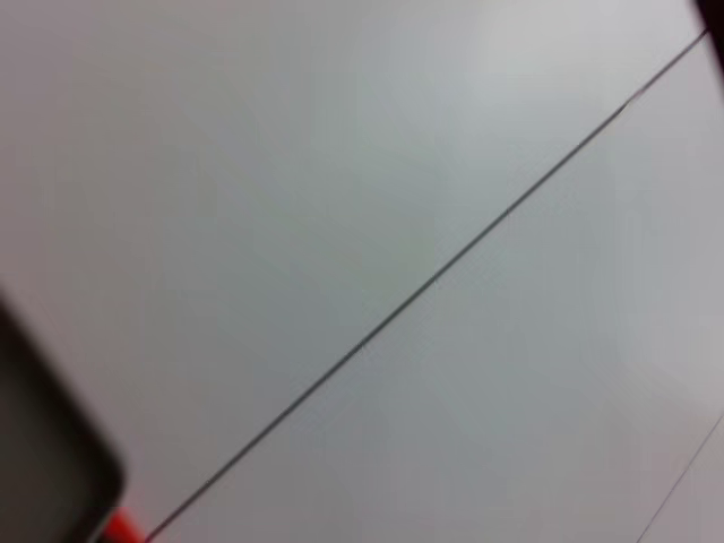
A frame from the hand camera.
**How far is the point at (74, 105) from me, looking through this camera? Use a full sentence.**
The point at (74, 105) lies at roughly 42.7 centimetres from the camera.

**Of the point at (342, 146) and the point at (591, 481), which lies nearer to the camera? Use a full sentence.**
Comparing the point at (342, 146) with the point at (591, 481), the nearer to the camera is the point at (342, 146).

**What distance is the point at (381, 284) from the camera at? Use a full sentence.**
The z-distance from the camera to the point at (381, 284) is 54.8 centimetres.

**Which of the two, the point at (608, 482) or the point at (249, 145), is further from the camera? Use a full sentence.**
Given the point at (608, 482) and the point at (249, 145), the farther one from the lens is the point at (608, 482).

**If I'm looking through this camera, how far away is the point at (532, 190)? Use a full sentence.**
From the lens, the point at (532, 190) is about 65.1 centimetres away.

